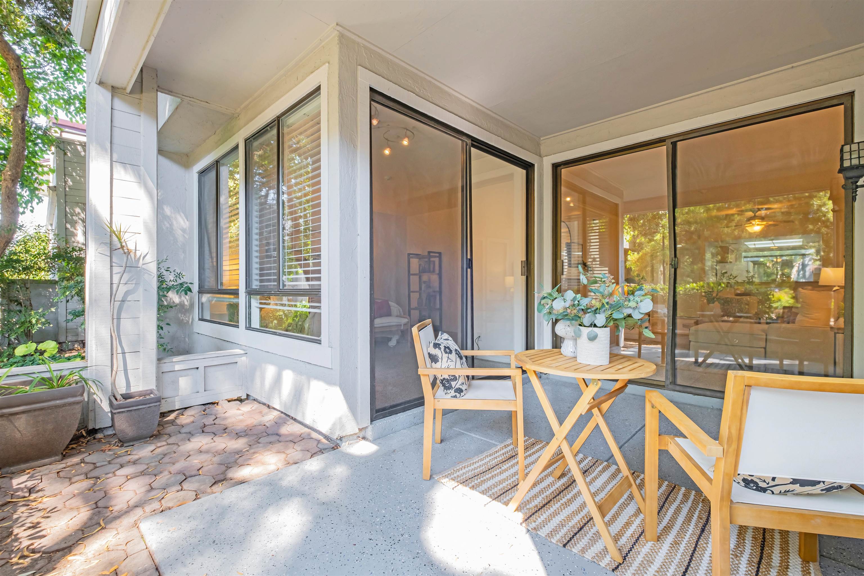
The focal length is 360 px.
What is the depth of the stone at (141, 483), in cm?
184.5
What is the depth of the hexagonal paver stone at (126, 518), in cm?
156.0
